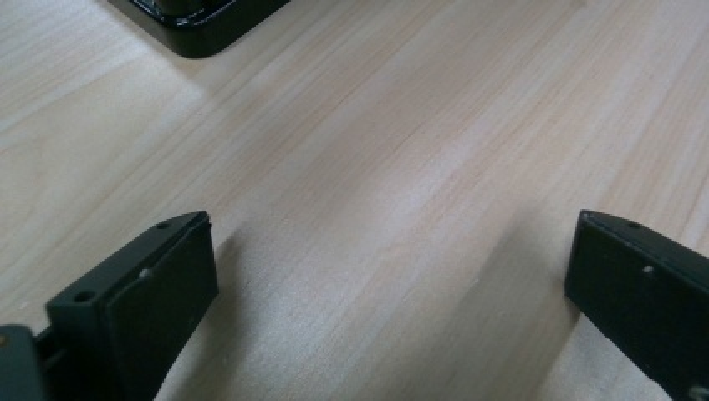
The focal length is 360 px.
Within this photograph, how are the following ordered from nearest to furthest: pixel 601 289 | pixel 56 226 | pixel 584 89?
pixel 601 289
pixel 56 226
pixel 584 89

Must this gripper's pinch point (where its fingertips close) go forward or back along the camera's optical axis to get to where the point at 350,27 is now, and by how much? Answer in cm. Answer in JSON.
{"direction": "forward", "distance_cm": 2.3}

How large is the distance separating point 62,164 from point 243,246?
6.5 cm

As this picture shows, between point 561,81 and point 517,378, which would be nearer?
point 517,378

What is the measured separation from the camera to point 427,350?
3.71 inches

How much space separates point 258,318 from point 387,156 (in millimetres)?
61

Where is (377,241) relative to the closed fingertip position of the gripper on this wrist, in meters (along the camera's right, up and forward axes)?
(-0.003, -0.004, -0.008)

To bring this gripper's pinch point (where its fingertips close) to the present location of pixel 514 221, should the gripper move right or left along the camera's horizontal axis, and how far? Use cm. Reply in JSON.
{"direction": "right", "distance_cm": 3.8}

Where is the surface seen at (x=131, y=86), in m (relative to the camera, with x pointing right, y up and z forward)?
(-0.077, 0.040, 0.125)

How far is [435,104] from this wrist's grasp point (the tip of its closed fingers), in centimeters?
4.5

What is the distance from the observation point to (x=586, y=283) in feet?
0.27

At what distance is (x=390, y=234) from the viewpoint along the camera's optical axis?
0.11 m

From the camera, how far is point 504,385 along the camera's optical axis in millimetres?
91

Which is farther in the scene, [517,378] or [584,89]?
[584,89]

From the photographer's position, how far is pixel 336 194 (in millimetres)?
110

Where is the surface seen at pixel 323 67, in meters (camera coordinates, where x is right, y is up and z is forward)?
(-0.011, 0.047, 0.129)

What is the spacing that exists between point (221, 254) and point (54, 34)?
0.361 feet

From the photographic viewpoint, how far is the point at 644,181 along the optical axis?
11.3 centimetres

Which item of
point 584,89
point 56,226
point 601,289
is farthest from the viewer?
point 584,89

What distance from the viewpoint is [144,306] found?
0.203 feet

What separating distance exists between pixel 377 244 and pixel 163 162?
0.234 ft

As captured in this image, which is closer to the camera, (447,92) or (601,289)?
(601,289)

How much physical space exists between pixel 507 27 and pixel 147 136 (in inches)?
5.31

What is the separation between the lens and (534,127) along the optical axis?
12.0cm

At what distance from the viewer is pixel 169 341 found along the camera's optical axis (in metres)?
0.07

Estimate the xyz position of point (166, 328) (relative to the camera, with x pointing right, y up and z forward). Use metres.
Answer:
(-0.035, -0.024, 0.068)

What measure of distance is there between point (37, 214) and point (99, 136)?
0.096 ft
